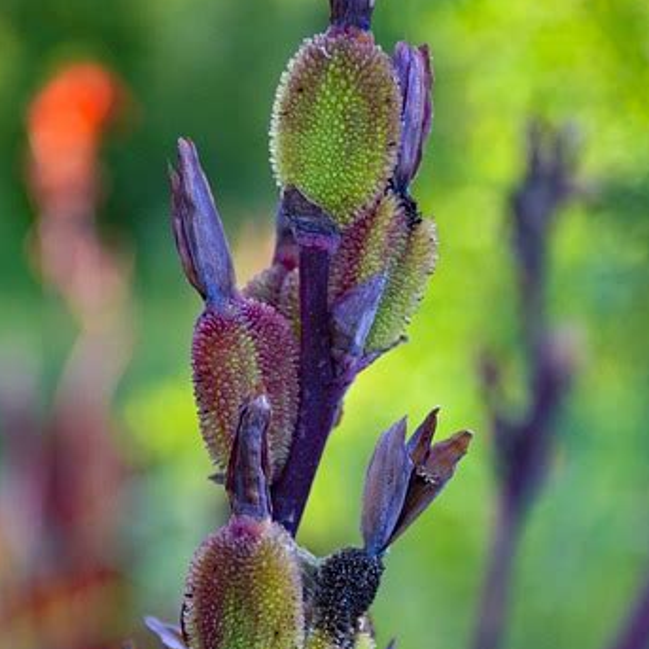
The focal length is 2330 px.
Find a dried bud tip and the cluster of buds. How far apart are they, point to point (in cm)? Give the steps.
Dried bud tip: at (199, 229), depth ≈ 28.4 cm
Cluster of buds: at (273, 447), depth ≈ 28.8 cm
Gap across the image ≈ 2.8 cm
Depth gap = 28.8 − 28.4 = 0.4 cm
Distance = √(gap across the image² + depth gap²) = √(2.8² + 0.4²) = 2.8 cm
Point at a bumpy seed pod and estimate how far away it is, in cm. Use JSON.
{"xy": [245, 608], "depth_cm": 27.4}
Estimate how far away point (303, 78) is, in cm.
28.5
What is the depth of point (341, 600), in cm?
28.4
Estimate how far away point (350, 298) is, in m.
0.288
